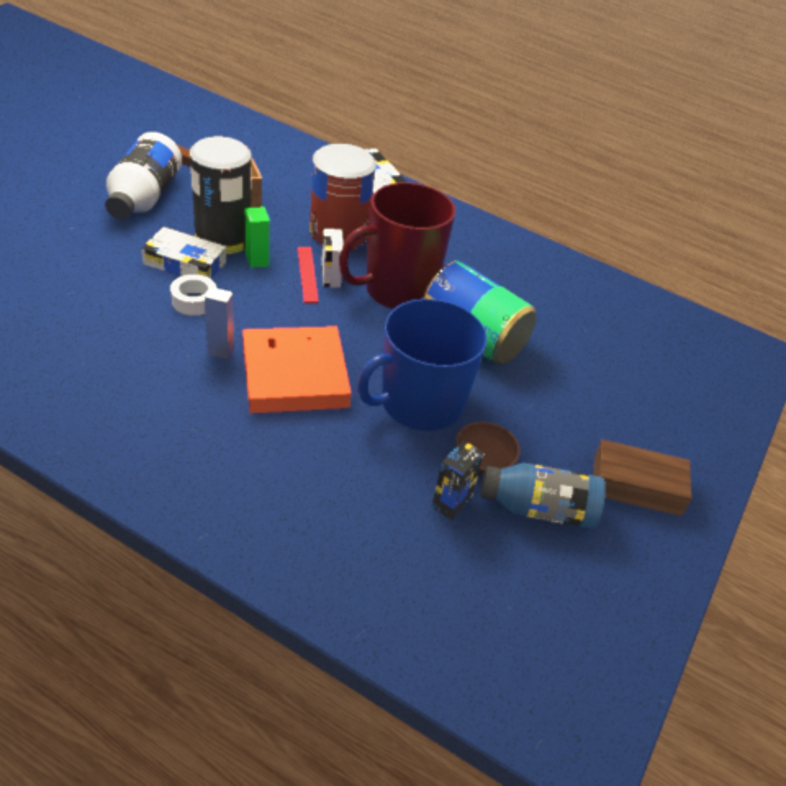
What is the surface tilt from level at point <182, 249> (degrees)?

Roughly 1 deg.

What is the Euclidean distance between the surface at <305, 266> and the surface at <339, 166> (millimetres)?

Roughly 124mm.

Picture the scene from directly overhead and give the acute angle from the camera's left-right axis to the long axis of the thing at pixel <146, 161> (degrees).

Roughly 81 deg.

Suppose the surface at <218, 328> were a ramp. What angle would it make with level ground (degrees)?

Roughly 90 deg.

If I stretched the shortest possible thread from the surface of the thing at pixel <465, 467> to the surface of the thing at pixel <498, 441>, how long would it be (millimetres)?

Roughly 24mm.

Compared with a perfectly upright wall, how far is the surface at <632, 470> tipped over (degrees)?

Roughly 90 deg.

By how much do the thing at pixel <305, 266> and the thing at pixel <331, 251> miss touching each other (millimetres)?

Roughly 8mm.

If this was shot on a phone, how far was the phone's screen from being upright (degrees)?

Roughly 44 deg.

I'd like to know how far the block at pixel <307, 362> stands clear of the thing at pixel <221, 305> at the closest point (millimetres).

Roughly 10mm.

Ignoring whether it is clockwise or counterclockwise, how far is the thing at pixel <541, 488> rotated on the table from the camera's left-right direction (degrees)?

Roughly 9 deg.

